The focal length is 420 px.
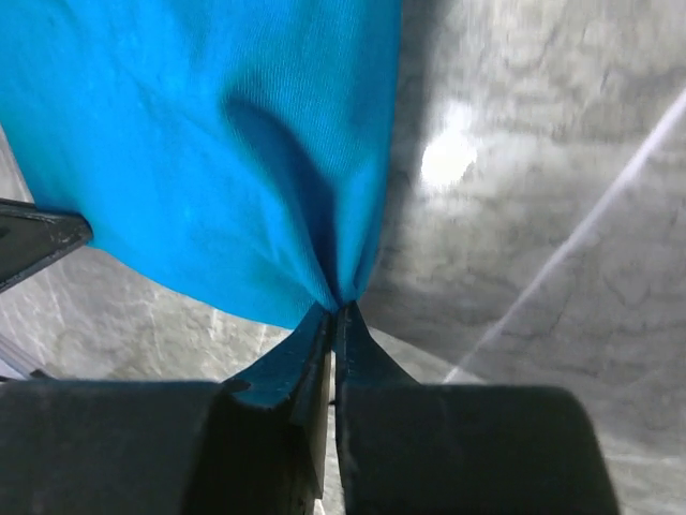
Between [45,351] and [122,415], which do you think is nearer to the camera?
[122,415]

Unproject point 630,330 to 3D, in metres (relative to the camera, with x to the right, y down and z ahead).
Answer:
(0.067, 0.018, 0.101)

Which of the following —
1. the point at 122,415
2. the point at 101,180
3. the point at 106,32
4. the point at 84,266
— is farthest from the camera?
the point at 84,266

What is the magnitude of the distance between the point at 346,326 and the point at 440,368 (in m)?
0.05

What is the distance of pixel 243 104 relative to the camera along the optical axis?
0.340 ft

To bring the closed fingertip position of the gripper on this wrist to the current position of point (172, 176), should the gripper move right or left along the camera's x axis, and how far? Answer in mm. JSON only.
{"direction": "left", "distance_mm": 60}

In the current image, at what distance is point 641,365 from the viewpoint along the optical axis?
10.3 centimetres

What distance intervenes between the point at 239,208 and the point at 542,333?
99 mm

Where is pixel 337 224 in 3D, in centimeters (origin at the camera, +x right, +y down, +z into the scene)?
(-0.4, -0.9, 11.7)

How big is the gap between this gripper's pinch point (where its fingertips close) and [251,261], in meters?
0.03

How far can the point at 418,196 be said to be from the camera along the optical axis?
116 mm

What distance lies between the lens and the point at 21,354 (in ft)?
1.74

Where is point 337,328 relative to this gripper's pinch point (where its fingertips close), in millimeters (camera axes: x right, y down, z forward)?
(1, 1, -35)

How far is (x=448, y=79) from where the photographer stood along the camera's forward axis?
0.10 metres

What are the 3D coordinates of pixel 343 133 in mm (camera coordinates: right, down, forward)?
(-2, -29, 102)

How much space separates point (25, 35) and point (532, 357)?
0.22m

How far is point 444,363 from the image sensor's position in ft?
0.46

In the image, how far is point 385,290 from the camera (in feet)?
0.45

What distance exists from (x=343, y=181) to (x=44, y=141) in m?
0.17

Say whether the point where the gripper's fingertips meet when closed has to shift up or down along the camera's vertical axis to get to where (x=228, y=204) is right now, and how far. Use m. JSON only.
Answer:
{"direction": "up", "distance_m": 0.035}

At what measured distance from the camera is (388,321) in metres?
0.14

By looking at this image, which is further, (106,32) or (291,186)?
(106,32)

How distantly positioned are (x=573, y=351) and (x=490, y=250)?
0.04m

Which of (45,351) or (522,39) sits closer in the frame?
(522,39)

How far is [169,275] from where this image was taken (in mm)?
183

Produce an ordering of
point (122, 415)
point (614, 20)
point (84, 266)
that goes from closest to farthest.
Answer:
point (122, 415) → point (614, 20) → point (84, 266)

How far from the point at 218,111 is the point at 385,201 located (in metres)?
0.05
